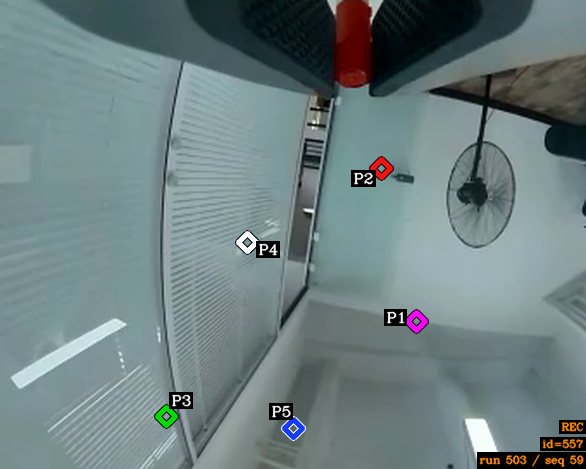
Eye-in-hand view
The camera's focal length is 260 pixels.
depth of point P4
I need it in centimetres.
127 centimeters

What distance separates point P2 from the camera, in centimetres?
234 centimeters

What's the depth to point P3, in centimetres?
81 centimeters

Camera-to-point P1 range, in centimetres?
250 centimeters

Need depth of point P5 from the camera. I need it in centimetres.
226 centimeters

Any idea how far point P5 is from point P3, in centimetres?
196 centimeters

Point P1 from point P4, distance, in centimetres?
215 centimeters

